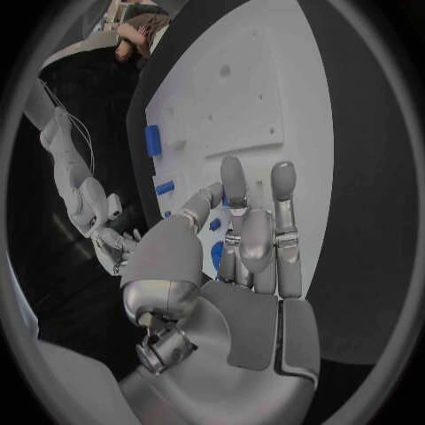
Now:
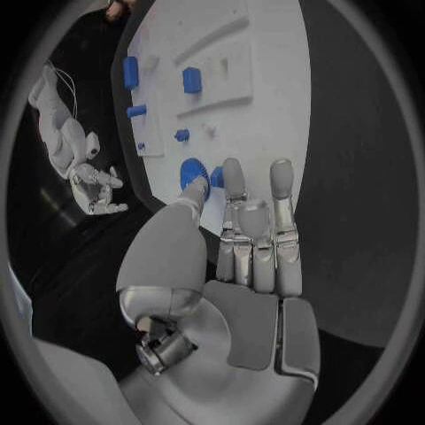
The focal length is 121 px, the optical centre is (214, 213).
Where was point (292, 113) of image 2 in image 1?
[317, 231]
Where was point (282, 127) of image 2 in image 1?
[307, 240]
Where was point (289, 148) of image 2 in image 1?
[311, 254]
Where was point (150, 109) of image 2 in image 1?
[178, 184]
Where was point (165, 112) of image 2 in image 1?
[193, 194]
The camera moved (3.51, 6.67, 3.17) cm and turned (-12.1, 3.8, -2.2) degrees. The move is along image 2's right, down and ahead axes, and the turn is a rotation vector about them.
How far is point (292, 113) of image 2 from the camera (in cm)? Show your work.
Match in image 1: (317, 231)
Lens distortion: too large to triangulate
Depth by eye ≈ 7.9 cm
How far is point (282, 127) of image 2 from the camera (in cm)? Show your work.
Match in image 1: (307, 240)
Lens distortion: too large to triangulate
Depth by eye ≈ 9.1 cm
